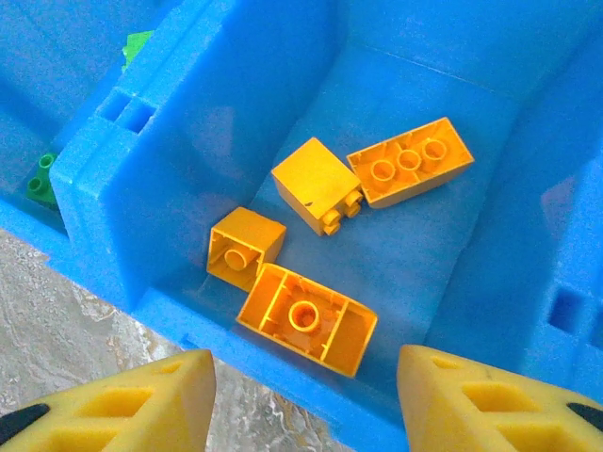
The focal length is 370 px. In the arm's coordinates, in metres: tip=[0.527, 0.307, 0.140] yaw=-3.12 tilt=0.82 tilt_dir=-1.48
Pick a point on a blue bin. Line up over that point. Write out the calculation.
Blue bin: at (480, 268)
Going straight down, the gripper lands at: (318, 367)
Gap right in the picture ≈ 0.073 m
Gap up in the picture ≈ 0.038 m
Picture right, in the arm's axes = (cos(yaw), sin(yaw)) = (cos(-3.12), sin(-3.12)) = (-1.000, -0.022)
Picture up, in the arm's axes = (-sin(yaw), cos(yaw)) = (0.022, -1.000)
Move = gap right × picture right + gap up × picture up = 0.073 × (-1.000, -0.022) + 0.038 × (0.022, -1.000) = (-0.072, -0.040) m
Goal = tip + move = (0.527, 0.307) + (-0.072, -0.040) = (0.455, 0.267) m
Length of the move = √((-0.072)² + (-0.040)²) = 0.082 m
Lined up before the move (within 0.02 m)? 0.082 ≥ 0.02, so no
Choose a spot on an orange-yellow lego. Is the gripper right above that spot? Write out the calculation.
Orange-yellow lego: at (417, 160)
Going straight down, the gripper lands at: (318, 367)
Gap right in the picture ≈ 0.058 m
Gap up in the picture ≈ 0.108 m
Picture right, in the arm's axes = (cos(yaw), sin(yaw)) = (cos(-3.12), sin(-3.12)) = (-1.000, -0.022)
Picture up, in the arm's axes = (-sin(yaw), cos(yaw)) = (0.022, -1.000)
Move = gap right × picture right + gap up × picture up = 0.058 × (-1.000, -0.022) + 0.108 × (0.022, -1.000) = (-0.056, -0.109) m
Goal = tip + move = (0.527, 0.307) + (-0.056, -0.109) = (0.471, 0.198) m
Length of the move = √((-0.056)² + (-0.109)²) = 0.123 m
Lined up (within 0.02 m)? 0.123 ≥ 0.02, so no
